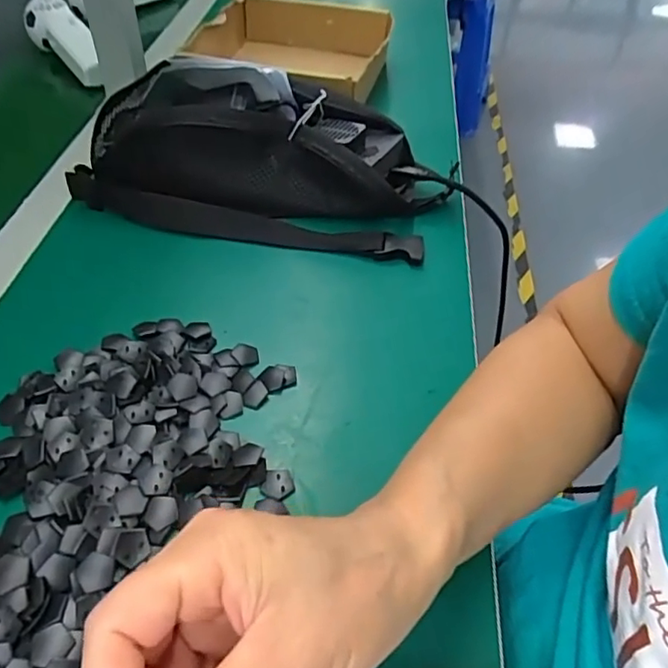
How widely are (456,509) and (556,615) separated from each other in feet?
0.468

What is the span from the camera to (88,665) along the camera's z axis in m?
0.155

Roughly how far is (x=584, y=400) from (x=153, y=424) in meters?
0.238

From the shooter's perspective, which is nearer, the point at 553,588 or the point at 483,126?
the point at 553,588

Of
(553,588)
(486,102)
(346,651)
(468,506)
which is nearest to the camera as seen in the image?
(346,651)

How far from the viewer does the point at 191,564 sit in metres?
0.169

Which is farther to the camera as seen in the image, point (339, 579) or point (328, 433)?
point (328, 433)

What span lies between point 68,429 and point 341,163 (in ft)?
0.928

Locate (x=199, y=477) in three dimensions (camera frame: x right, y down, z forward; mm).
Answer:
(-76, 81, 318)

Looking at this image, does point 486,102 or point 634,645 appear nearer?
point 634,645

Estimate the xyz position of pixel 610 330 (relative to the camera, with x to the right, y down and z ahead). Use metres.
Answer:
(0.142, -0.002, 0.298)

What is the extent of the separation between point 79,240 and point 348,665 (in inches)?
16.06

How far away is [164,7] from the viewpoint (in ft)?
2.876

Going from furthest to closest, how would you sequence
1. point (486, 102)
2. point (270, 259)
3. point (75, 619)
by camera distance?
point (486, 102) → point (270, 259) → point (75, 619)

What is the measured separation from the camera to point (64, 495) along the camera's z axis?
30.1cm

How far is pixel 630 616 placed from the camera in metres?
0.231

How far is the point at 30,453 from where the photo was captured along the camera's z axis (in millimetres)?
324

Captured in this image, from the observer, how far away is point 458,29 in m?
1.976

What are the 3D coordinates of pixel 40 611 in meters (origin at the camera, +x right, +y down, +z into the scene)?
(-0.138, 0.130, 0.262)

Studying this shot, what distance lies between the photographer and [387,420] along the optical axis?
0.362 m

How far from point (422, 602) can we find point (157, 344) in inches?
9.87

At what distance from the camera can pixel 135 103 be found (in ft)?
1.635

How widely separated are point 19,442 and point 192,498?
0.365 feet
